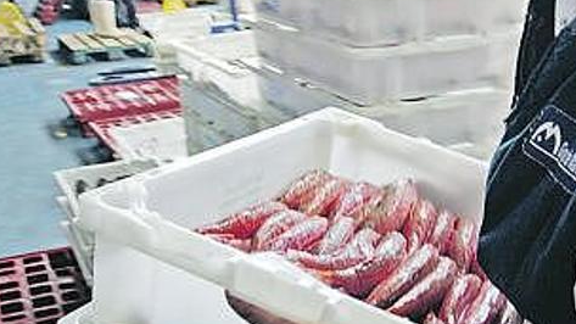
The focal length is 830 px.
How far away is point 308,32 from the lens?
2.33 meters

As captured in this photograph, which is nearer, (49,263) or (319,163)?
(319,163)

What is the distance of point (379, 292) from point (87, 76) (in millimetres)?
5412

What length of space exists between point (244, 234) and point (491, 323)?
48cm

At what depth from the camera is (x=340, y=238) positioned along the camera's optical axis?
144 centimetres

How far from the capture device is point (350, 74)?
85.6 inches

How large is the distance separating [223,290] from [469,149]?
132 centimetres

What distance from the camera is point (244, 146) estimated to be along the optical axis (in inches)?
61.8

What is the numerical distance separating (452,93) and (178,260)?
1326 millimetres

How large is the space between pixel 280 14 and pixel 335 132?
0.84m

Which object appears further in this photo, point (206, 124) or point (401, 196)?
point (206, 124)

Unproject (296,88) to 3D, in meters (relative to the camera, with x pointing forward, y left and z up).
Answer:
(2.40, -0.03, 0.21)

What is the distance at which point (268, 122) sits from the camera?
2.46 meters

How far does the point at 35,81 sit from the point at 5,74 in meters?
0.44

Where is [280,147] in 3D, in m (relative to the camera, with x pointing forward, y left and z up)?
(1.65, 0.01, 0.03)

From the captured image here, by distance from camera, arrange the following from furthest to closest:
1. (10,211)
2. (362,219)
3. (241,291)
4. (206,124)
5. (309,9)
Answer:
(10,211), (206,124), (309,9), (362,219), (241,291)

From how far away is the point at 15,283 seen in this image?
2.59 m

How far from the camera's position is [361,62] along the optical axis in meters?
2.13

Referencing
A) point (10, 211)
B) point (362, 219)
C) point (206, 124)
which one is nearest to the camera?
point (362, 219)

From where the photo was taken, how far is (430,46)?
2168 mm

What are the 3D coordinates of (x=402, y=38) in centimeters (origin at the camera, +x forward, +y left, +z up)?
(217, -30, 33)

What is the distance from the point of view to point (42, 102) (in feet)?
18.3

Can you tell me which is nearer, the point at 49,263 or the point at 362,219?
the point at 362,219
